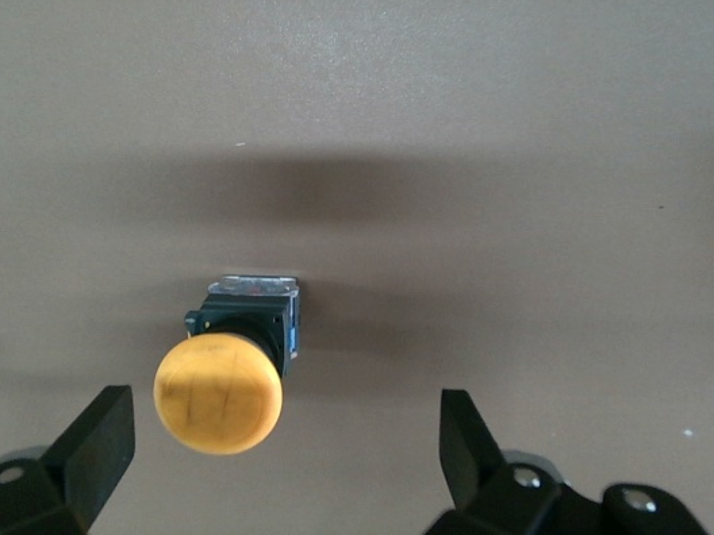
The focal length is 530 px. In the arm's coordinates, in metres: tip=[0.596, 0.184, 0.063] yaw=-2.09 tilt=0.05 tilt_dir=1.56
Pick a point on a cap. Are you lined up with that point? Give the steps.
Cap: pixel (218, 393)
Spot straight below the gripper: (305, 337)
Gap right in the image ≈ -0.020 m
Gap up in the image ≈ 0.011 m (measured parallel to the ground, though from here the point appears below the landing spot)
Image right, in the arm's axes = (cos(yaw), sin(yaw)) = (cos(-2.09), sin(-2.09)) = (-0.496, -0.868)
Image up, in the arm's axes = (-sin(yaw), cos(yaw)) = (0.868, -0.496)
Move = gap right × image right + gap up × image up = -0.020 × (-0.496, -0.868) + 0.011 × (0.868, -0.496) = (0.019, 0.012) m
New position = tip + move = (0.596, 0.184) + (0.019, 0.012) = (0.615, 0.196) m
Distance to move = √(0.019² + 0.012²) = 0.022 m
Lined up (within 0.02 m)? 0.022 ≥ 0.02, so no
